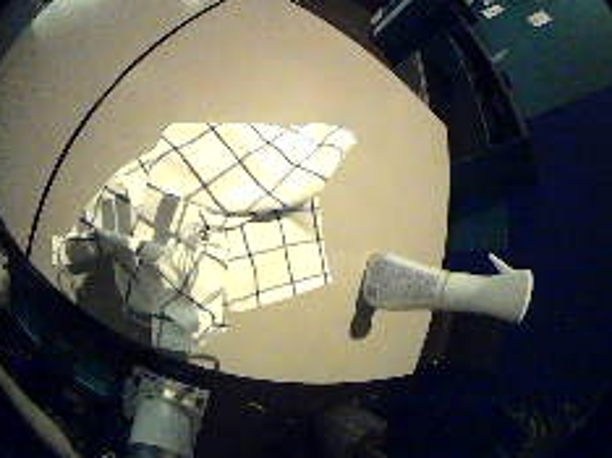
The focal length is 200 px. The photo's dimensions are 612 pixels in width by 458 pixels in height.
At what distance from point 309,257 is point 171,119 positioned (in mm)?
307

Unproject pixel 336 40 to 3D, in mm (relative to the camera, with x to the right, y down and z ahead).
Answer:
(88, -532, 399)

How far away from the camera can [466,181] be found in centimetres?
103.5

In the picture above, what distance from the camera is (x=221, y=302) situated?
0.646ft

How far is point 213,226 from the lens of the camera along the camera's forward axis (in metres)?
0.223

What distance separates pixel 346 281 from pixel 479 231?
1.493 meters

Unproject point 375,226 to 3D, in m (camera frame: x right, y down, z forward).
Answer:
(0.139, -0.003, 0.383)

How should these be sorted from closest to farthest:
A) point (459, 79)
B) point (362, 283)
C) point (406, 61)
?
1. point (362, 283)
2. point (459, 79)
3. point (406, 61)

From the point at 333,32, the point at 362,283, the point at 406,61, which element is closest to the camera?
the point at 362,283

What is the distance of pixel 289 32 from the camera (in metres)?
0.331

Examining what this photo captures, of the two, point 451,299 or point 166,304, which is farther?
point 451,299

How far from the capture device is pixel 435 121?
575 millimetres

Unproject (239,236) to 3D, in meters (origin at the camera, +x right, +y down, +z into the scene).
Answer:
(-0.093, 0.012, 0.269)

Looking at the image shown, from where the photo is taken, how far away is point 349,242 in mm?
352

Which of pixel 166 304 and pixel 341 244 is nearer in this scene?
pixel 166 304

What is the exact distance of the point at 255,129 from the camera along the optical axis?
25.5 centimetres

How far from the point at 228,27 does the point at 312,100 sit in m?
0.260

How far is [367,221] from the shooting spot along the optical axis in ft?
1.231

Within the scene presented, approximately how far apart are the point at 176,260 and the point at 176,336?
0.254 ft

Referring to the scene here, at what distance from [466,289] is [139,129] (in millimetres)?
489

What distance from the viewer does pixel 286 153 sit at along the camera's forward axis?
0.262m

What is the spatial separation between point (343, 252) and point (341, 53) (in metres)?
0.519

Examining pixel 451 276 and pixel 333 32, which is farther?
pixel 333 32
